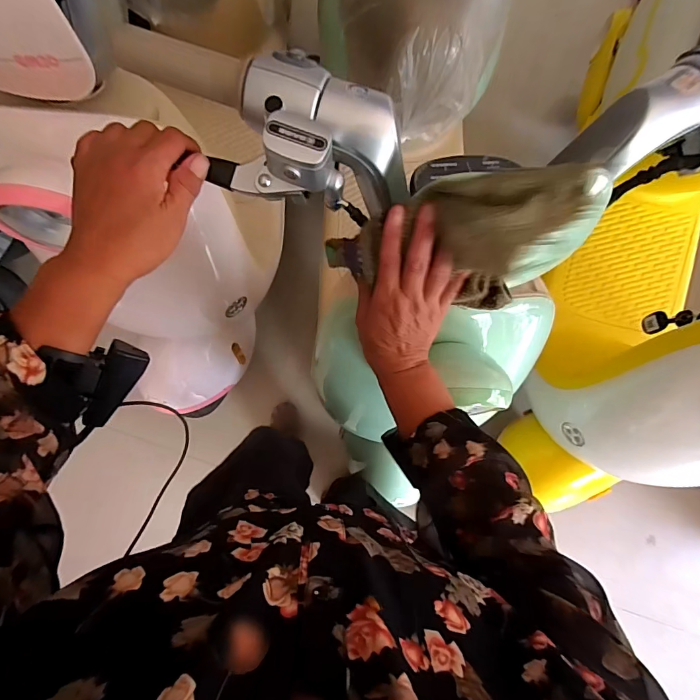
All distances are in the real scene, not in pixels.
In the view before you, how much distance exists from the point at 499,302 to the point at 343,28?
28.54 inches

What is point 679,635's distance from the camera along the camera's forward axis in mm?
1392

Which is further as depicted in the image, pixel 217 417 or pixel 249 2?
pixel 217 417

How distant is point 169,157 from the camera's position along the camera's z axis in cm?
33.7

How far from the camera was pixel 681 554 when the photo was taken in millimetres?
1388

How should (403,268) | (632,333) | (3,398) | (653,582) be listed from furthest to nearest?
(653,582) > (632,333) > (403,268) > (3,398)

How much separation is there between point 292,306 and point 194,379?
0.373m

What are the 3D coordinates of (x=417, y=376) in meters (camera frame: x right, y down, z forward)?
(0.067, 0.028, 0.421)

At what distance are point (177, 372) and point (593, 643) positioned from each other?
3.168ft

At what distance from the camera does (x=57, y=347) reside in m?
0.292

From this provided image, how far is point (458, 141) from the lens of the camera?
3.613 feet

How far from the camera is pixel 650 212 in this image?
1.062 meters

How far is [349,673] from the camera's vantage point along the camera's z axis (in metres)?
0.195

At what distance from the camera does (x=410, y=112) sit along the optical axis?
77.8cm

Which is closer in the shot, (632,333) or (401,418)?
(401,418)

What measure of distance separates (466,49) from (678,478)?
32.28 inches

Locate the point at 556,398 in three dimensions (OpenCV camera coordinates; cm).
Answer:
(44.7, 10.8, 90.2)

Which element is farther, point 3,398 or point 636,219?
point 636,219

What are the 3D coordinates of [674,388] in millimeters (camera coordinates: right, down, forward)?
(530, 64, 683)

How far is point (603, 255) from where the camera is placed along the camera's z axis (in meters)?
1.076

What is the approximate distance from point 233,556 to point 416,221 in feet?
0.931

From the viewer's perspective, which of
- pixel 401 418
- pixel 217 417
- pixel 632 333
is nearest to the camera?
pixel 401 418
